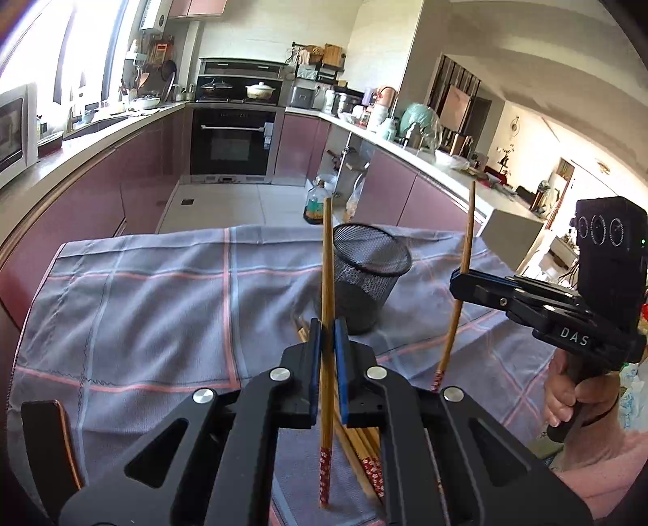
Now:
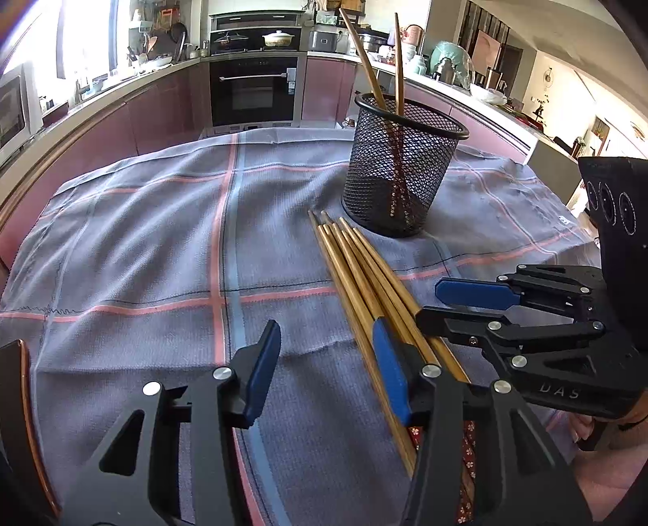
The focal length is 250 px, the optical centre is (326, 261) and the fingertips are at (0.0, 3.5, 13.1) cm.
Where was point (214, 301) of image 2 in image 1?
[232, 385]
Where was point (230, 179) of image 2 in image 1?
[228, 281]
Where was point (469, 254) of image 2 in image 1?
[409, 343]
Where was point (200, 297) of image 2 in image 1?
[222, 383]
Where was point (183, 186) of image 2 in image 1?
[189, 282]
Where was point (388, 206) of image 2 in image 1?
[349, 309]
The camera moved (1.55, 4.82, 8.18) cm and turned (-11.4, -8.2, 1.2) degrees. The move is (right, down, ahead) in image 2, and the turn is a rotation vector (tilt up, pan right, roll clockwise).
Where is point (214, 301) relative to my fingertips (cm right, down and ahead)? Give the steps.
Match in image 1: (232, 385)
Lens distortion: too large to triangulate
Estimated depth ~ 14.0 cm
Right of the camera ~ -6.8 cm
Down from the camera ~ 2.4 cm
Offset = (right, down, depth) - fingertips = (-6.8, 2.4, 14.0) - (0.0, 3.5, 13.1) = (-6.8, -1.1, 0.9) cm
Is that point where the fingertips would close? no
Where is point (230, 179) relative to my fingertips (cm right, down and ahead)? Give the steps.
Match in image 1: (228, 281)
Lens distortion: too large to triangulate
Estimated depth ~ 22.3 cm
Right of the camera ~ -9.4 cm
Down from the camera ~ -8.1 cm
Offset = (right, down, depth) - fingertips = (-9.4, -8.1, 22.3) - (0.0, 3.5, 13.1) = (-9.4, -11.6, 9.2) cm
Is that point where the fingertips would close? no
